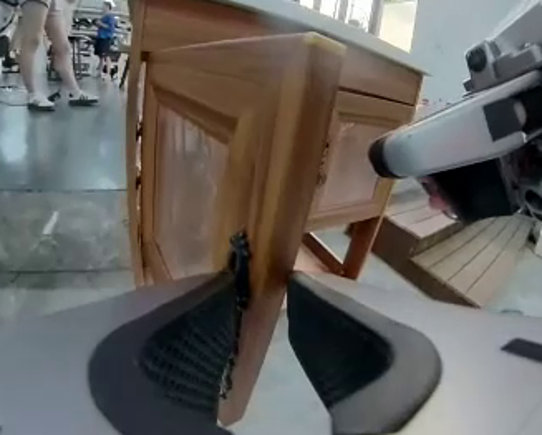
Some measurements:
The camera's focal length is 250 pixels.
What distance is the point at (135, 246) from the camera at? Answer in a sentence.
The estimated depth of the point at (135, 246) from the camera is 35.0 cm.

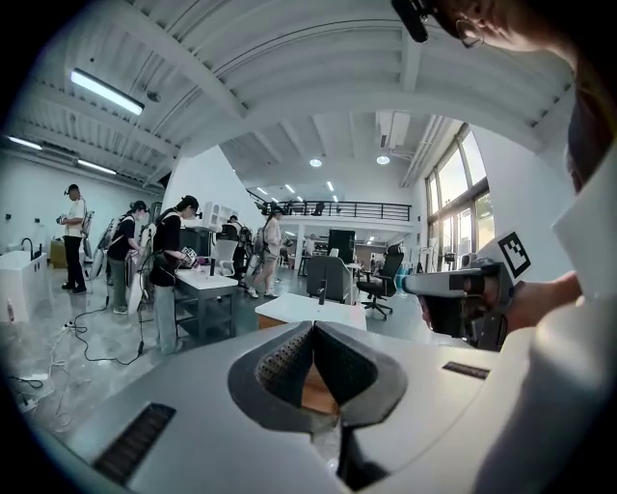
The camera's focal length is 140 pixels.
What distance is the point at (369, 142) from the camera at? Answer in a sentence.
The estimated depth of the point at (369, 142) from the camera is 508.9 cm.

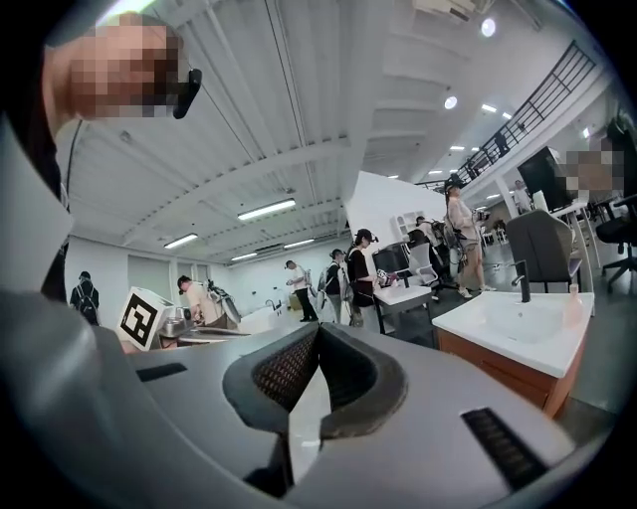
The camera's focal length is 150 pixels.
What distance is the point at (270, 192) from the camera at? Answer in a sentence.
The estimated depth of the point at (270, 192) from the camera is 279.7 cm.

